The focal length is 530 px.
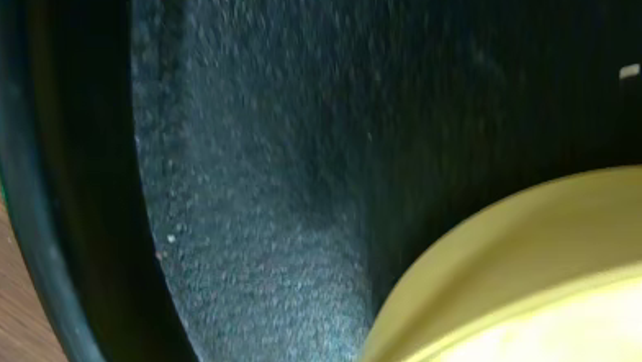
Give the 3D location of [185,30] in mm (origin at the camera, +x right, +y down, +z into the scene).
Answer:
(-23, -26, 95)

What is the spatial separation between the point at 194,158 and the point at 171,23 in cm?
2.5

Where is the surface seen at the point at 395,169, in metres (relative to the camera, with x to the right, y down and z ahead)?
(0.014, -0.002, 0.101)

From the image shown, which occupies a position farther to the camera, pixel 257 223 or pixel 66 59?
pixel 257 223

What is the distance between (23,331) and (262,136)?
0.092m

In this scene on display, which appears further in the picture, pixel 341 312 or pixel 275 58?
pixel 341 312

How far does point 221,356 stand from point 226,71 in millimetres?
71

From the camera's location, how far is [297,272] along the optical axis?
4.52 inches

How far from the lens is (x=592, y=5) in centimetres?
8.3

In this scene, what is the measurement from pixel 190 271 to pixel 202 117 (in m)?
0.037

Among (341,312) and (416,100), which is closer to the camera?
(416,100)

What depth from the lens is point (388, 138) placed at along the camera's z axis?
9.8 cm

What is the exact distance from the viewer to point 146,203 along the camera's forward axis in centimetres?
11.3

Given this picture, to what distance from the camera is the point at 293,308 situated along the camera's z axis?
119 millimetres

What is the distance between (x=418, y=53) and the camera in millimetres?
91

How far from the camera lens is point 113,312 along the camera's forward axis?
0.377ft

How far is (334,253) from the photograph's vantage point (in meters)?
0.111

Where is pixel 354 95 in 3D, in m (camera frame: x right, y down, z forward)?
(0.006, -0.015, 0.096)

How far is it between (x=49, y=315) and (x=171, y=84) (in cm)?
5.4

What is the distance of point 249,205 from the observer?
0.109m

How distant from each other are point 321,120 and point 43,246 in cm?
5.7
